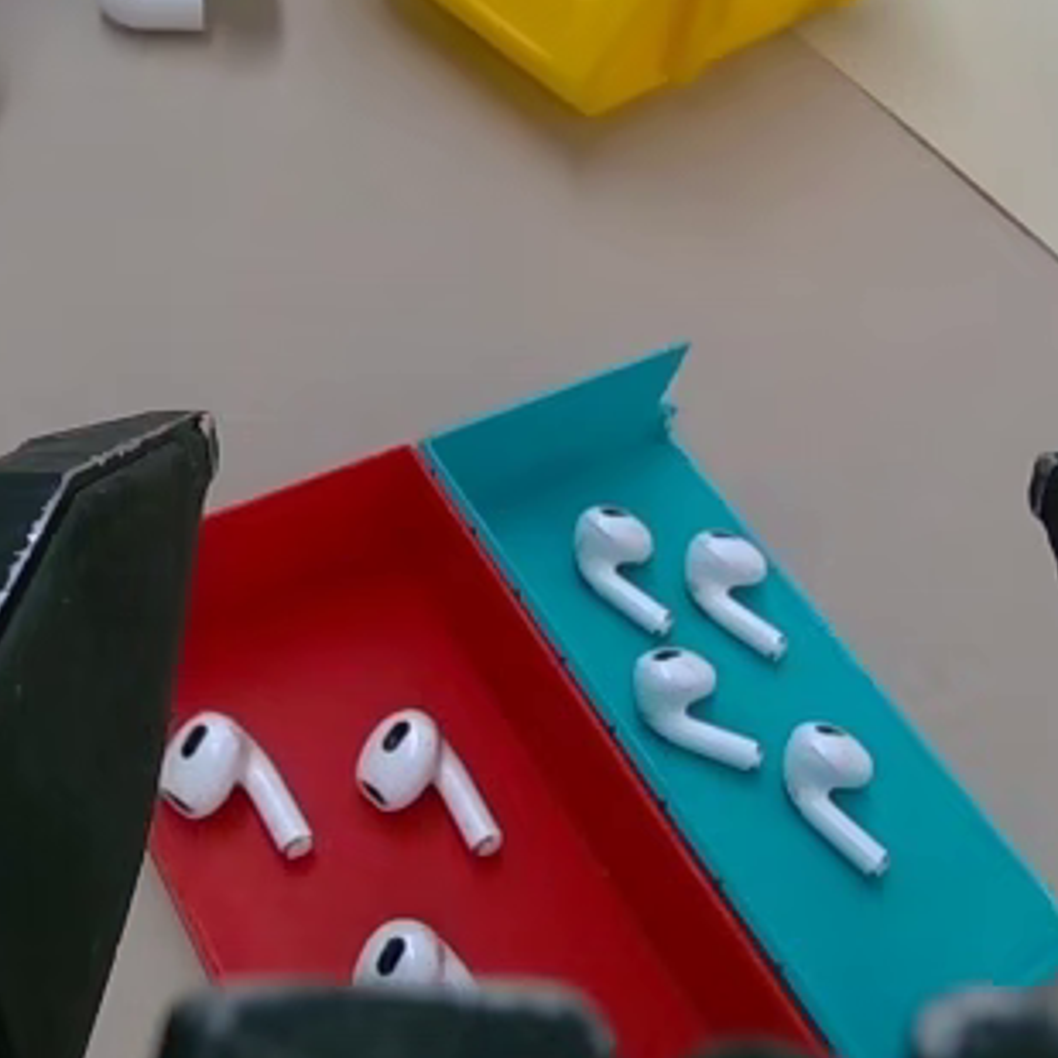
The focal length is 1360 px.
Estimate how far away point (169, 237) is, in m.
0.339
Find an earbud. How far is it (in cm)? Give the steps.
Location: (672, 676)
Edge pixels: (653, 652), (718, 761)
Size in the image = sqrt((718 - 653)^2 + (761 - 652)^2) = 127 px
True size: about 2.4 cm
Depth = focal length * true size / size in the image = 1360 * 2.4 / 127 = 25.7 cm
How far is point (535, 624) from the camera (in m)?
0.247
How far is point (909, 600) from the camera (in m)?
0.301
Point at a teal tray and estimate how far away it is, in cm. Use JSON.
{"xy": [960, 912], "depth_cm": 25.1}
